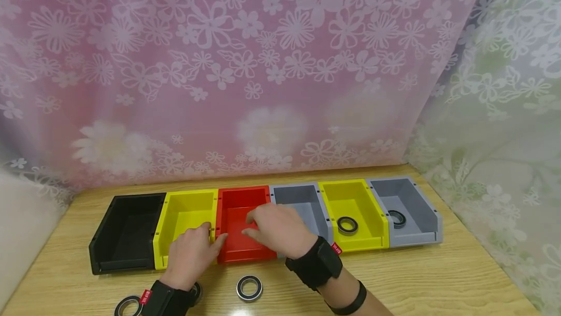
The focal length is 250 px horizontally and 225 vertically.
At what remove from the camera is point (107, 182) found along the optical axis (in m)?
0.699

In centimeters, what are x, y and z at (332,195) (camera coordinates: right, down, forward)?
(15.0, 11.8, 72.1)

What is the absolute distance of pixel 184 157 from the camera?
64.1 cm

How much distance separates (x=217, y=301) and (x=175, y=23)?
1.861ft

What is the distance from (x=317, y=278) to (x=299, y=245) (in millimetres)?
58

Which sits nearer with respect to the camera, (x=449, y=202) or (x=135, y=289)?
(x=135, y=289)

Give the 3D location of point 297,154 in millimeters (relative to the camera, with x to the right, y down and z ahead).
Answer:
(45, -10, 678)

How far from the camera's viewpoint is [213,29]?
442 millimetres

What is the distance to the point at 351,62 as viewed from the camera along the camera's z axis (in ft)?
1.652

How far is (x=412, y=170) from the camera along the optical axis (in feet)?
2.602

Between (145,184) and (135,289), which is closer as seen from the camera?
(135,289)

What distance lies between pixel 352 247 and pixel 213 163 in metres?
0.408

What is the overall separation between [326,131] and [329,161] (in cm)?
11.9

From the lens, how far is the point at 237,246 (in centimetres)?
57.5

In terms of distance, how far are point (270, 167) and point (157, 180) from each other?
0.330 metres

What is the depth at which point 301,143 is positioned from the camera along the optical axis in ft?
2.134

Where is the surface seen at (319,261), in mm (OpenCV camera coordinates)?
(54, 160, 348)

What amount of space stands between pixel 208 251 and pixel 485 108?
60.7 centimetres

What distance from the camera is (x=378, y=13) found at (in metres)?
0.446

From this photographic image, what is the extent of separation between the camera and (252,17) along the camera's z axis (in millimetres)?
430

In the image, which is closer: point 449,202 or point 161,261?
point 161,261
